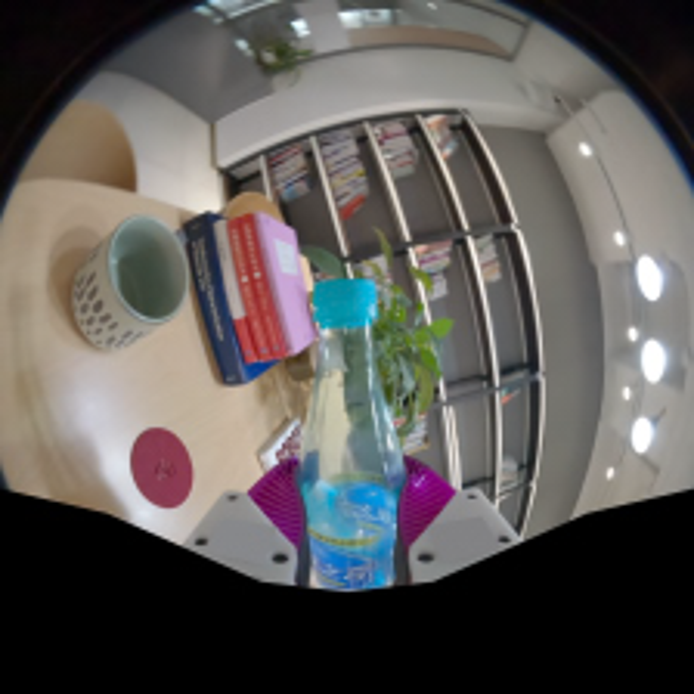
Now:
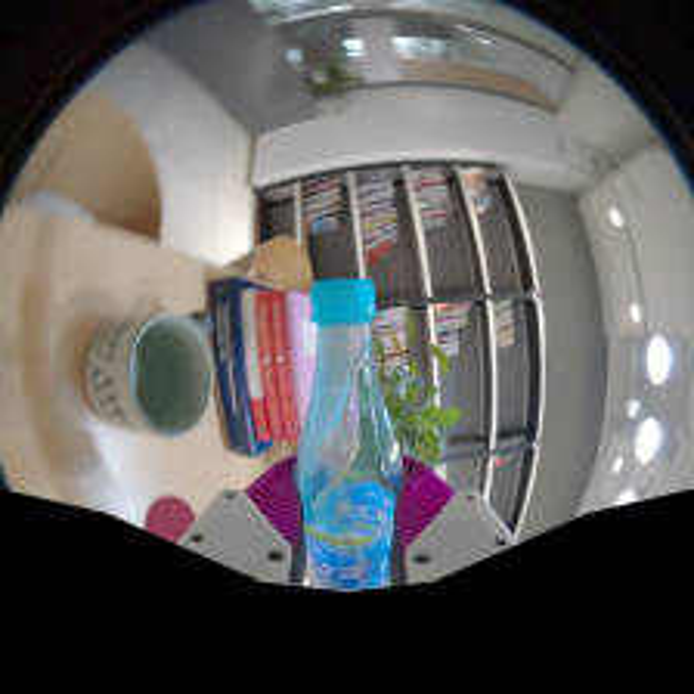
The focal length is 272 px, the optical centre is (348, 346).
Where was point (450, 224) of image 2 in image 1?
[419, 170]
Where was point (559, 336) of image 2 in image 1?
[545, 267]
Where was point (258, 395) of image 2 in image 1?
[240, 315]
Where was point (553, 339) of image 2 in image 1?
[540, 270]
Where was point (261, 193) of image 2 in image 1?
[228, 173]
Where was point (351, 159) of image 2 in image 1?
[311, 124]
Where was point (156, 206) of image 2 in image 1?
[131, 171]
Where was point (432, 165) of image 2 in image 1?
[392, 118]
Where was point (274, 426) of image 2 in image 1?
[260, 344]
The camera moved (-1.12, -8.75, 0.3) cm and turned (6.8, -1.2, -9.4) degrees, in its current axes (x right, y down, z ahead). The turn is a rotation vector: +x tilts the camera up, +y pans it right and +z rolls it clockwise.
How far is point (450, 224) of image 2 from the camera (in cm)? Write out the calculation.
Same point in image 1: (419, 170)
Lens distortion: too large to triangulate
Estimated depth: about 186.4 cm
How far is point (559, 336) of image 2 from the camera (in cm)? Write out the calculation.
Same point in image 1: (545, 267)
Lens distortion: too large to triangulate
Estimated depth: about 176.3 cm
